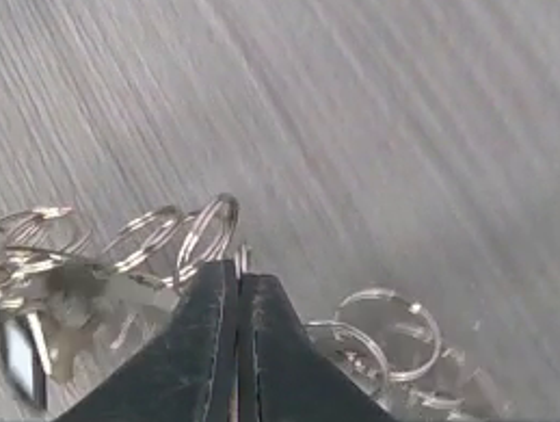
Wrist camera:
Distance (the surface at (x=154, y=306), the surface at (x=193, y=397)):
21.5 cm
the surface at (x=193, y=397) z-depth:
9.0 cm
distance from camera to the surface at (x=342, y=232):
31.1 cm
